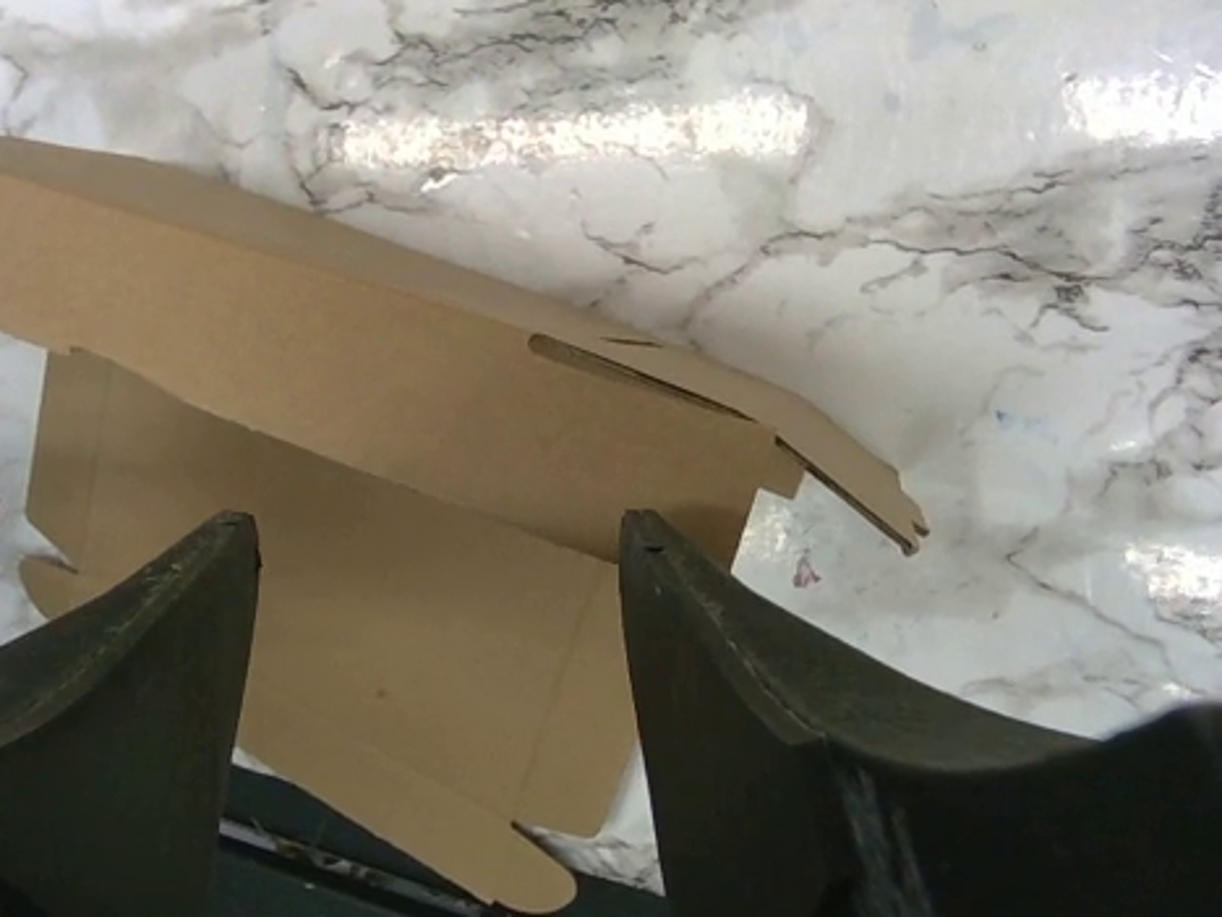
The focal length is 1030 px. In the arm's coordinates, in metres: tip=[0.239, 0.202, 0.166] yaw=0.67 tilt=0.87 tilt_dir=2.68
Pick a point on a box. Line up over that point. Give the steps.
Box: pixel (437, 437)
Spot straight below the gripper: (492, 512)
Error right in the image ~ -0.008 m
Error up in the image ~ 0.012 m
Image right, in the arm's axes = (cos(yaw), sin(yaw)) = (cos(0.67), sin(0.67)) = (0.784, 0.621)
Image up, in the arm's axes = (-sin(yaw), cos(yaw)) = (-0.621, 0.784)
Move = error right * image right + error up * image up = -0.008 * (0.784, 0.621) + 0.012 * (-0.621, 0.784) = (-0.014, 0.004) m
Goal = tip + move = (0.239, 0.202) + (-0.014, 0.004) = (0.225, 0.206) m
Length of the move = sqrt((-0.014)**2 + 0.004**2) = 0.015 m
Already lined up (within 0.02 m)? 0.015 < 0.02, so yes
